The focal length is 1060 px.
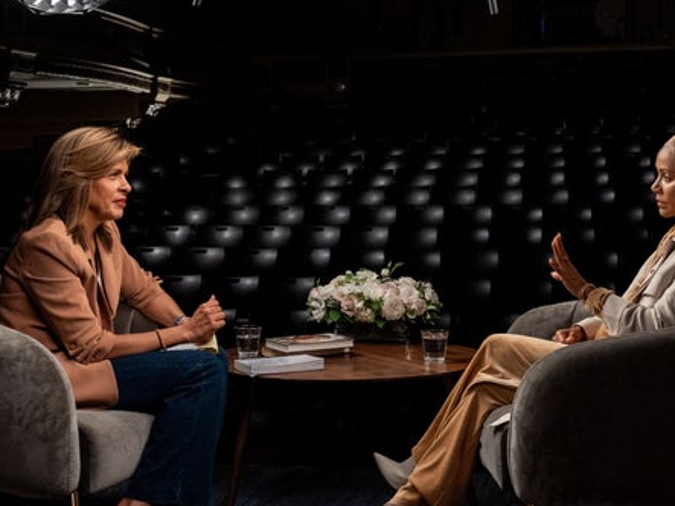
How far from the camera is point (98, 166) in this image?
2.71 meters

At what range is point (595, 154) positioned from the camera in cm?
694

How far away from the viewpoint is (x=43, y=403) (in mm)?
2525

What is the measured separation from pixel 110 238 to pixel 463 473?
1.15 m

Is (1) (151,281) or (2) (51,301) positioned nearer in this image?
(2) (51,301)

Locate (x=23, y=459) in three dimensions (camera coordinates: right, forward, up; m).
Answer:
(-0.75, 2.55, -0.50)

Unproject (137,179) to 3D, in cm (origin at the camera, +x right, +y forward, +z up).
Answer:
(-138, 734, 51)

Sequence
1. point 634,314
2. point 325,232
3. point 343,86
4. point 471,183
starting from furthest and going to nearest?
point 343,86 > point 471,183 > point 325,232 > point 634,314

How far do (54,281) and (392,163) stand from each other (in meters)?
4.97

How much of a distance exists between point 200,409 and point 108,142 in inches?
28.5

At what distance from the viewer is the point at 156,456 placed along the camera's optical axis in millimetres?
2683

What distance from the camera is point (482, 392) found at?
2.74 meters

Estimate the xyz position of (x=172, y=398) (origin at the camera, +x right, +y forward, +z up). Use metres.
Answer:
(-0.42, 2.72, -0.37)

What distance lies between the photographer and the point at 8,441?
2.56m

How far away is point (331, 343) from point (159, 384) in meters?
0.75

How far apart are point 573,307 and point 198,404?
4.13 feet

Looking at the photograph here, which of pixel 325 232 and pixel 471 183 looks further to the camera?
pixel 471 183

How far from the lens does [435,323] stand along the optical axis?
387 centimetres

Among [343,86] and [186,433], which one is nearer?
[186,433]

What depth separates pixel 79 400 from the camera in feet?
8.75

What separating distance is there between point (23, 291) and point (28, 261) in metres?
0.09

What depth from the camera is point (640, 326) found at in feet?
8.31

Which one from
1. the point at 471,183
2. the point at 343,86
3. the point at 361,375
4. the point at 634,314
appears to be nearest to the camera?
the point at 634,314
